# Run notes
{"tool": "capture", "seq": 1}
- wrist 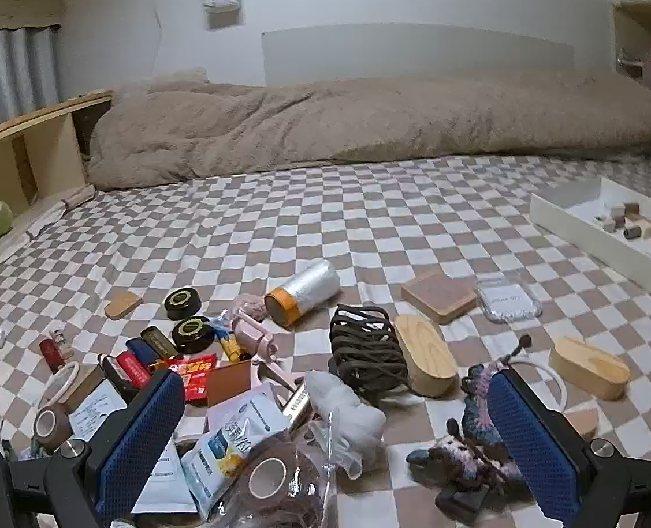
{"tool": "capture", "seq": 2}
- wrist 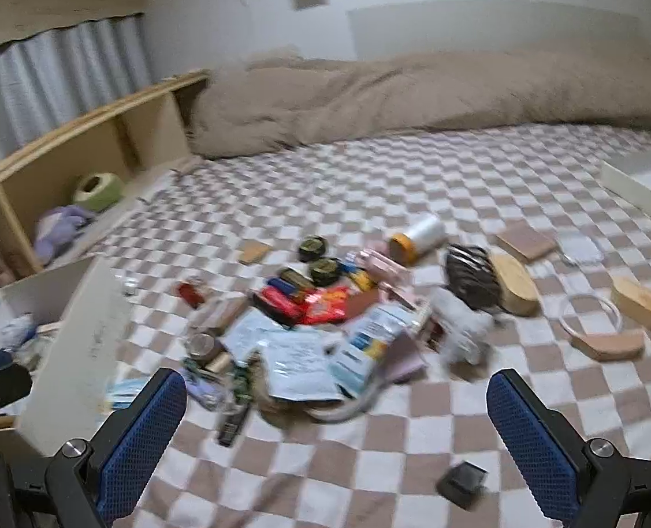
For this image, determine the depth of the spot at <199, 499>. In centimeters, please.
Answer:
24.8 cm
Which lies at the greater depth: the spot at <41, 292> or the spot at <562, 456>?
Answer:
The spot at <41, 292>
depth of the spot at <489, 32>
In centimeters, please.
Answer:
95.9 cm
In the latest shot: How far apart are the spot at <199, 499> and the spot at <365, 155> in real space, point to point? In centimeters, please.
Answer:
81.0 cm
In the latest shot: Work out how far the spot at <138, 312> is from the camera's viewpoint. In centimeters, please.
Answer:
51.8 cm
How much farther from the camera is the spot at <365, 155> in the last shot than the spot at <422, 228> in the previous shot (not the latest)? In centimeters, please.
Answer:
31.0 cm
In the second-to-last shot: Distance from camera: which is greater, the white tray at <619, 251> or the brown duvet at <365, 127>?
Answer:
The brown duvet
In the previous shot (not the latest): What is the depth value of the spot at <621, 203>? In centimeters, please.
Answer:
54.0 cm
